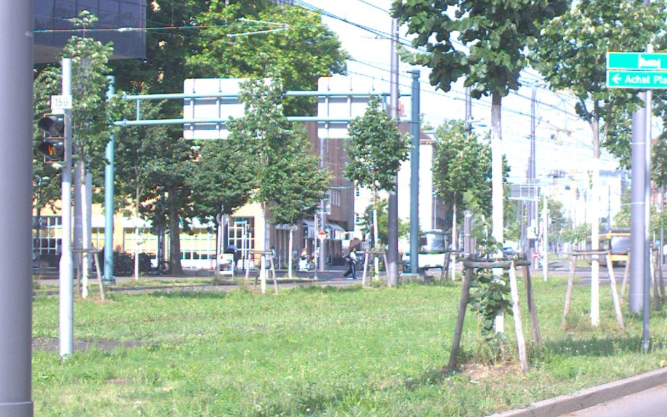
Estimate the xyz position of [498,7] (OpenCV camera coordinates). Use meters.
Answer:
(1.54, -1.87, 19.69)

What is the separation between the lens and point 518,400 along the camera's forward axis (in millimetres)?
17022

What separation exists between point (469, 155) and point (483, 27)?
59001 millimetres

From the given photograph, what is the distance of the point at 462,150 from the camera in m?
78.6

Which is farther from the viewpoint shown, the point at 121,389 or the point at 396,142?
the point at 396,142

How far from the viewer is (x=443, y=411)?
15.9 meters

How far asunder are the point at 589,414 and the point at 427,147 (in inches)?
1998

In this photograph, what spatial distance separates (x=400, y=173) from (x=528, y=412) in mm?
52118

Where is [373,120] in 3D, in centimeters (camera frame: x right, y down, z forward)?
(131, -283, 6819)

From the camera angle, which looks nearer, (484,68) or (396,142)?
(484,68)

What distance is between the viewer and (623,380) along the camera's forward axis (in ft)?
63.8

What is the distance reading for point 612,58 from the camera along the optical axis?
30.7 meters

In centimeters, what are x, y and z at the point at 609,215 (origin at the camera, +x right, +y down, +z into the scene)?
(412, 10, 3129)

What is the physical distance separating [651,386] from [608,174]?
39.8 feet

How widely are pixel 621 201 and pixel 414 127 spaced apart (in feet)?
118

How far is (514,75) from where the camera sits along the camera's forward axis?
20.1m

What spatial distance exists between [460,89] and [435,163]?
54.4 metres

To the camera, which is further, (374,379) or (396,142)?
(396,142)

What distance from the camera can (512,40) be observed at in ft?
64.9

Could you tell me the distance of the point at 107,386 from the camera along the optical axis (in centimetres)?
1904

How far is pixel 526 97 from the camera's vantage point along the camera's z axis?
1994 centimetres
